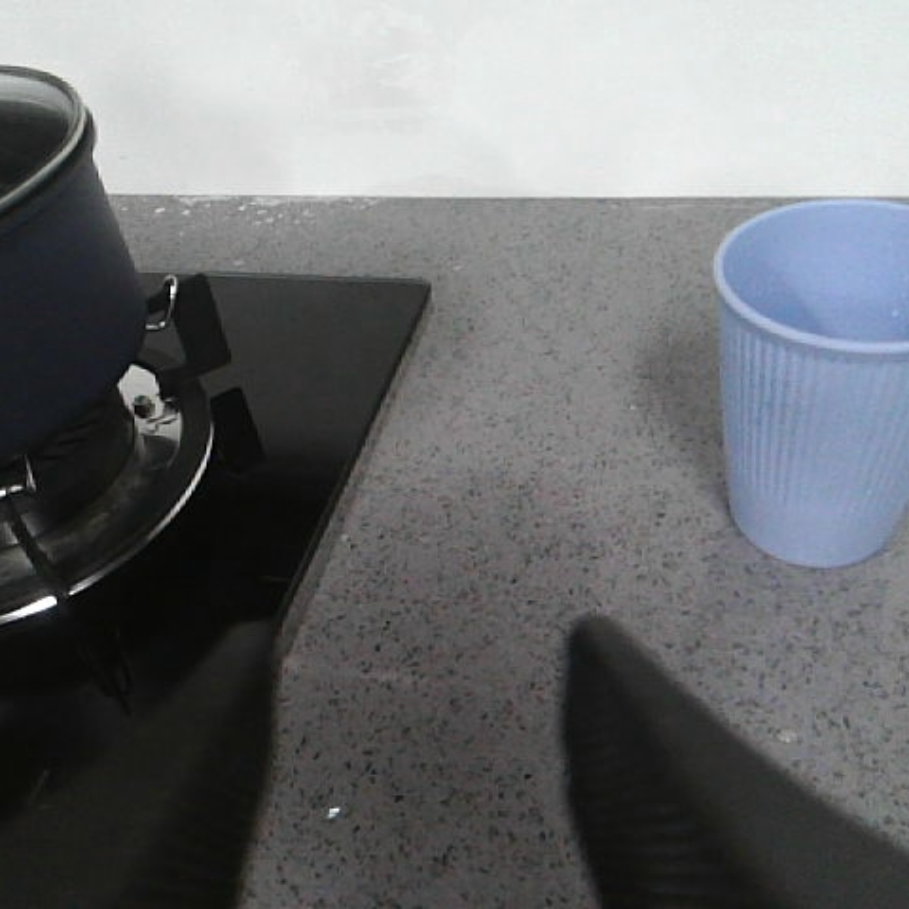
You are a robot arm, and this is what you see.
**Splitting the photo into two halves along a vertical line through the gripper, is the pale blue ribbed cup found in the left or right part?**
right

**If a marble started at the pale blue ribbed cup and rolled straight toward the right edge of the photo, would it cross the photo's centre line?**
no

